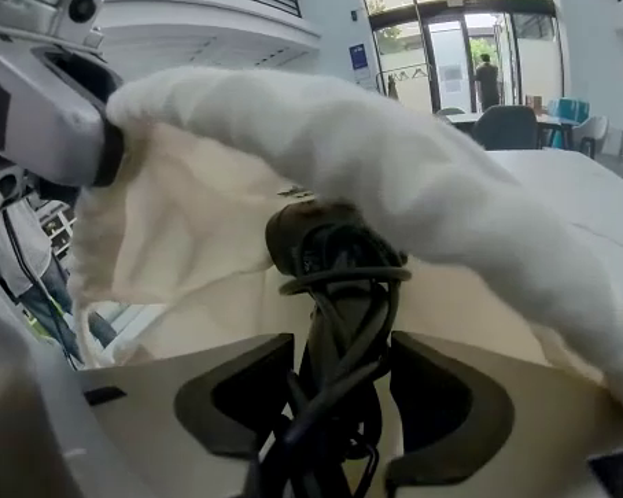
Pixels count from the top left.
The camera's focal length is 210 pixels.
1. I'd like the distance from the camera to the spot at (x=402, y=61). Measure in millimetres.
2760 mm.
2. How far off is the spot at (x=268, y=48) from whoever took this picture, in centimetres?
313.1 cm.
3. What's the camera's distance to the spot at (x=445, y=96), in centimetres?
281.7 cm.
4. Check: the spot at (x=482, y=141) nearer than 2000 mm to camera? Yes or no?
Yes.
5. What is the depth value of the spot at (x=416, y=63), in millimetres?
2677 mm.
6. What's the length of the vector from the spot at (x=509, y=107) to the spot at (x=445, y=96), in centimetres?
335.7 cm.
